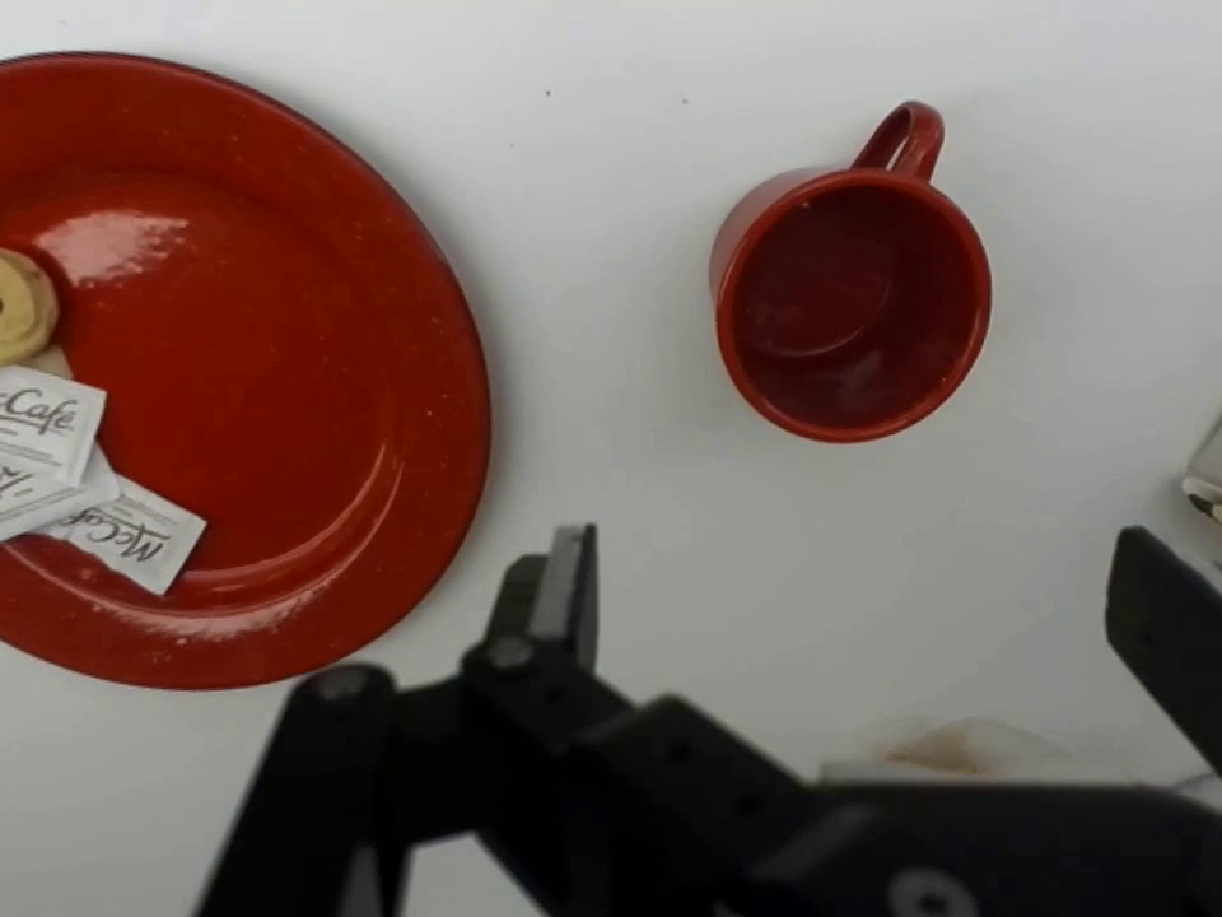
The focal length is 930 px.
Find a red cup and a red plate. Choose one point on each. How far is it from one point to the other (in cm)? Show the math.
Red cup: at (850, 263), depth ≈ 37.5 cm
Red plate: at (267, 322), depth ≈ 37.6 cm
Offset in the image plane ≈ 23.5 cm
Depth offset = 37.6 − 37.5 = 0.1 cm
Straight-line distance = √(offset in the image plane² + depth offset²) = √(23.5² + 0.1²) = 23.5 cm
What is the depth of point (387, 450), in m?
0.396
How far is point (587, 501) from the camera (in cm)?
41.7
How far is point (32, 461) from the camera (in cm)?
37.7
